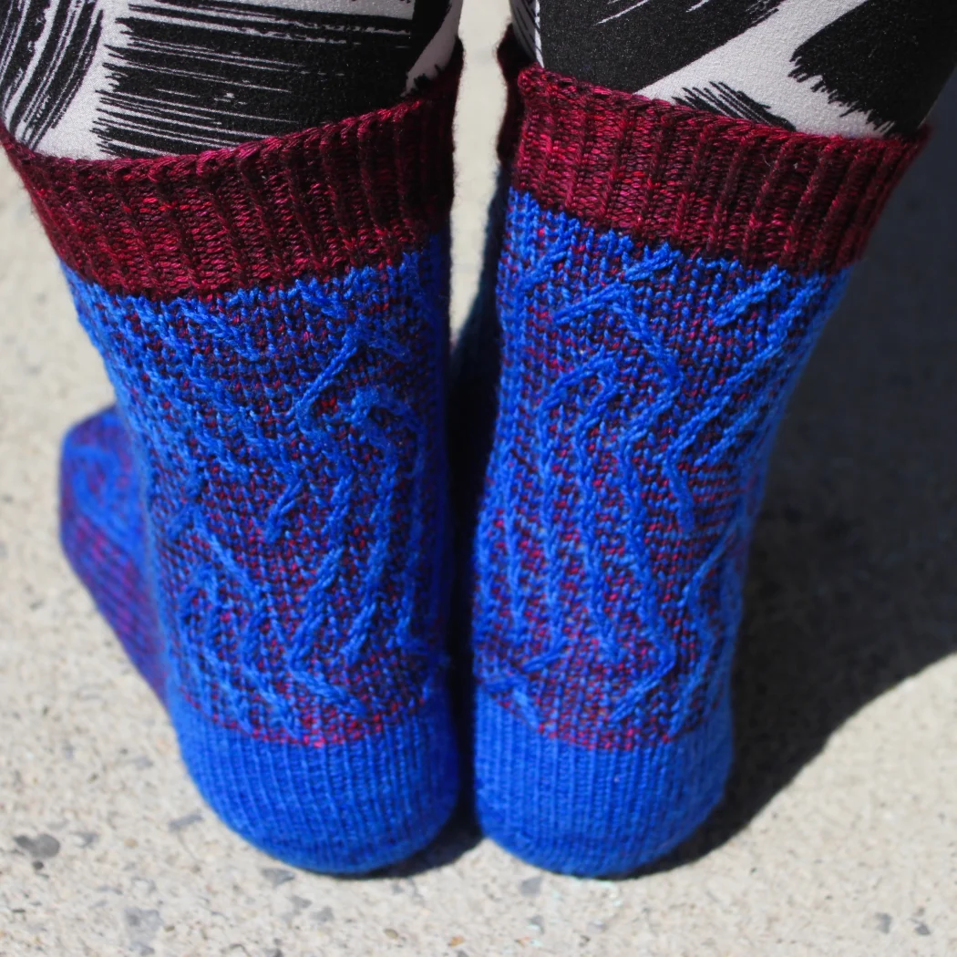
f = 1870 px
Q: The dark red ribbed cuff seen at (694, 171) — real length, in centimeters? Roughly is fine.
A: 9 cm
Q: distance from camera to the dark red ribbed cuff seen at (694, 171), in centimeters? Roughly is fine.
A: 46 cm
